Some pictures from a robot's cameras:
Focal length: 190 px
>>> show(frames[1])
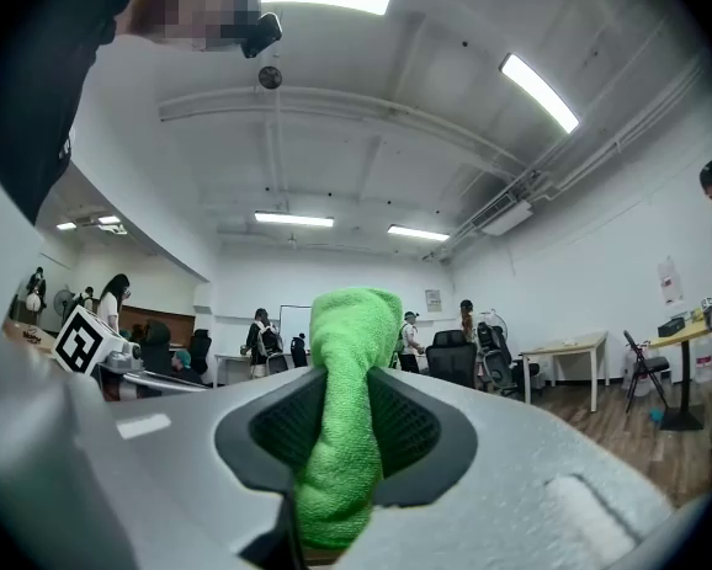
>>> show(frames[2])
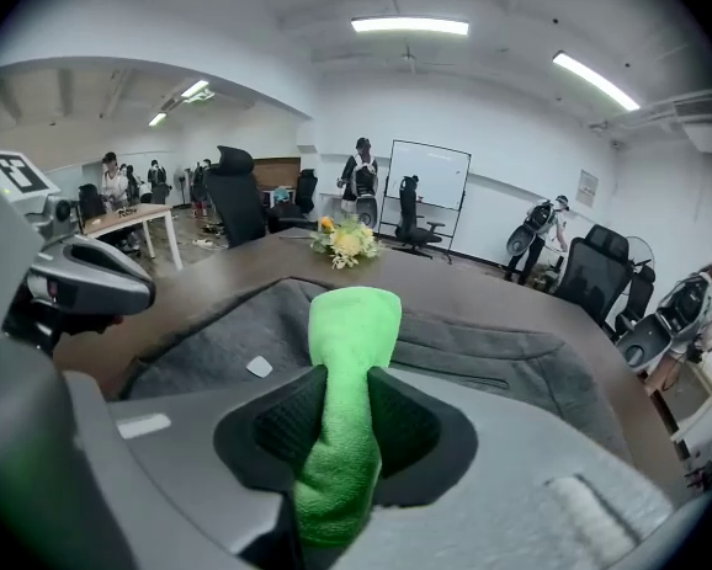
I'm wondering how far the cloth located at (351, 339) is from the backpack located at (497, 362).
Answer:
0.5 ft.
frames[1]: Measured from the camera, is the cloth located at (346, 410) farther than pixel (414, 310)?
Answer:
No.
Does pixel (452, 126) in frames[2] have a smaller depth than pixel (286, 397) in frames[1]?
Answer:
No.
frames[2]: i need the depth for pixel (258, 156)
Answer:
10.5 ft.
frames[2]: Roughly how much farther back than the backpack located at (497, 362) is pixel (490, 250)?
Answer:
8.6 ft.
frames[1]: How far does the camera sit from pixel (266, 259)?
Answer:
11.9 ft.
